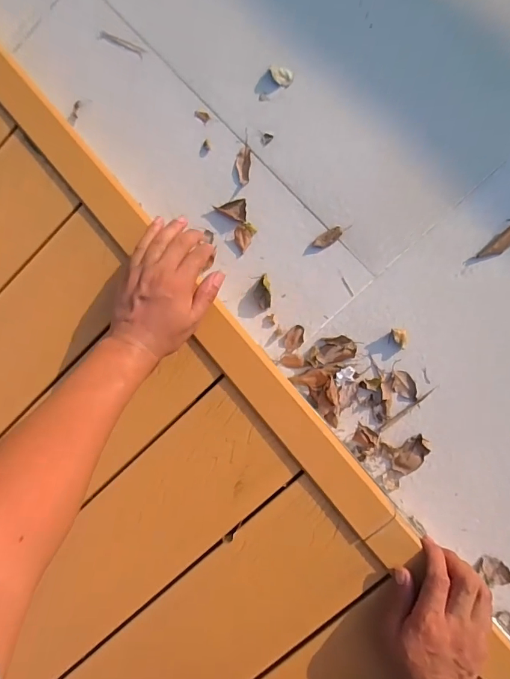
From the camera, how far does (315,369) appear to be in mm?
518

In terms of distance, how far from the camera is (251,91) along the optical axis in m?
0.539

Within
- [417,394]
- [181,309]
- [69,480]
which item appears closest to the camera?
[69,480]

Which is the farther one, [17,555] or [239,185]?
[239,185]

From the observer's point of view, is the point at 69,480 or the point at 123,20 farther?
the point at 123,20

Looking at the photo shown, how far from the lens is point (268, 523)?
49.2 centimetres

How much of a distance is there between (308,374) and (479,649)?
1.055 feet

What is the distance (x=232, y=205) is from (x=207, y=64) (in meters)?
0.191

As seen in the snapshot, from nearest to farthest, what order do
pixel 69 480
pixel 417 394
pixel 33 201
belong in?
pixel 69 480 → pixel 417 394 → pixel 33 201

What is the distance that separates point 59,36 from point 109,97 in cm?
11.1

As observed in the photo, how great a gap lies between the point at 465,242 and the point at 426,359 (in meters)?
0.145

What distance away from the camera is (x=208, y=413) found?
0.511 meters

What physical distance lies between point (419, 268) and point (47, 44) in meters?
0.597

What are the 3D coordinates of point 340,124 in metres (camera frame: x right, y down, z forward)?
(0.107, -0.270, 0.523)

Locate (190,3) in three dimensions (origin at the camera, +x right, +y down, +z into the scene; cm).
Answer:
(-8.4, -44.1, 54.8)

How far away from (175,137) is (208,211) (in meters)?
0.114

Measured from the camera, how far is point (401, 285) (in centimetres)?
50.5

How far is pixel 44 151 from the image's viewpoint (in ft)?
1.789

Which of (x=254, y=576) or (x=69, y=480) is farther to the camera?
(x=254, y=576)

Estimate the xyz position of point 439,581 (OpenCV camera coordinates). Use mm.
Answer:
(186, 244, 420)

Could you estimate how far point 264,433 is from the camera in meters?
0.490

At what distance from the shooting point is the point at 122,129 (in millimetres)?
581

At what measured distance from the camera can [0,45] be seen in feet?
1.866
